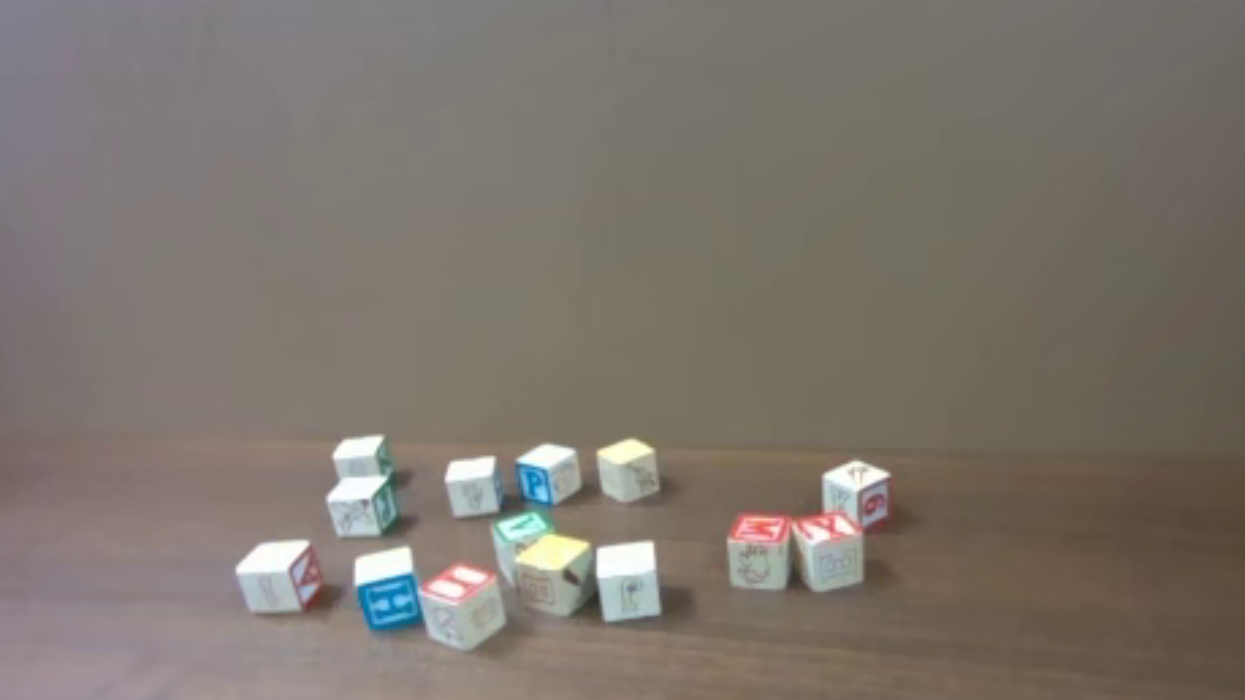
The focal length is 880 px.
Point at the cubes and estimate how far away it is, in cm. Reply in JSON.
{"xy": [630, 576], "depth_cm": 45.0}
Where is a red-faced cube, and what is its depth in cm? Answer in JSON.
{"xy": [465, 609], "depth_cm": 43.8}
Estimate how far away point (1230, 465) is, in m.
0.57
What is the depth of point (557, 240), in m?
0.62
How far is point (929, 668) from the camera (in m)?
0.41
